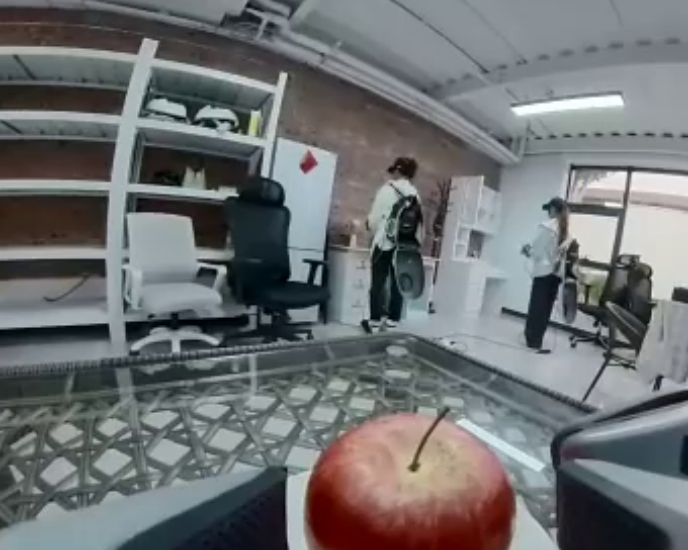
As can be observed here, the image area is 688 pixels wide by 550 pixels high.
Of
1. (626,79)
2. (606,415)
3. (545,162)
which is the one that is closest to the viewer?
(606,415)

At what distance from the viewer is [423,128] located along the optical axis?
3.92 meters

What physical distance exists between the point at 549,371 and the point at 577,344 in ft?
4.74

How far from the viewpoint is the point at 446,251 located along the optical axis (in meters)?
4.27

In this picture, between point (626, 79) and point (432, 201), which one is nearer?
point (626, 79)

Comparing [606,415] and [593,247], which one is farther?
[593,247]

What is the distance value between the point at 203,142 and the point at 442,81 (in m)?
2.86

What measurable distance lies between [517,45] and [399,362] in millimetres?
3413

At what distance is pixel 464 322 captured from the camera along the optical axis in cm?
355.8

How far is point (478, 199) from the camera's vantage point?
4.02 metres

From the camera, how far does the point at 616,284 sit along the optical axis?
9.199ft

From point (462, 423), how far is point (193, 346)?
2.20 meters

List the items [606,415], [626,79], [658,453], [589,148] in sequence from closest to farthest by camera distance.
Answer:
1. [658,453]
2. [606,415]
3. [626,79]
4. [589,148]

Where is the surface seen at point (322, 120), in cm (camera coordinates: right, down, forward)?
(-27.5, -163.9, 322.4)

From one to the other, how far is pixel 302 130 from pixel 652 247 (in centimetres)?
478.7

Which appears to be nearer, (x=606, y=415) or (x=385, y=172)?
(x=606, y=415)

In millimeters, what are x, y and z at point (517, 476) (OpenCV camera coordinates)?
(122, 150, 171)

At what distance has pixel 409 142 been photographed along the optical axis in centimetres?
383.1

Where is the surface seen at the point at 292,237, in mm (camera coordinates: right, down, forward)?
(-421, -305, 2578)

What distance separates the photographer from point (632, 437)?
0.07 m

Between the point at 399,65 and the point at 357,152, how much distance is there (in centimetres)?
120.3

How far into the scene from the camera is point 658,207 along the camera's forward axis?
2.89 metres

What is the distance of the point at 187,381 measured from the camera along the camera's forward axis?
0.29 meters
